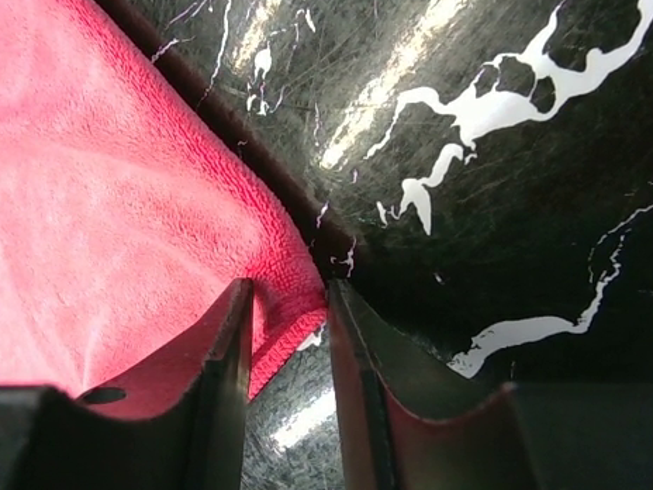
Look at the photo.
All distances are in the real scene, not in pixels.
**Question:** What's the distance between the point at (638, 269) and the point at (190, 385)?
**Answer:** Roughly 8 centimetres.

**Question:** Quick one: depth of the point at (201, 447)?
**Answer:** Roughly 7 centimetres.

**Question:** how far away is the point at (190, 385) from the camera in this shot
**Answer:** Roughly 8 centimetres.

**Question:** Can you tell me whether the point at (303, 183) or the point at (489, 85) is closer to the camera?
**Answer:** The point at (489, 85).

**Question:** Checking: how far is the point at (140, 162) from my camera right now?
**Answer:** Roughly 18 centimetres.

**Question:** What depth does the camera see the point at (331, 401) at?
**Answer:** Roughly 17 centimetres.

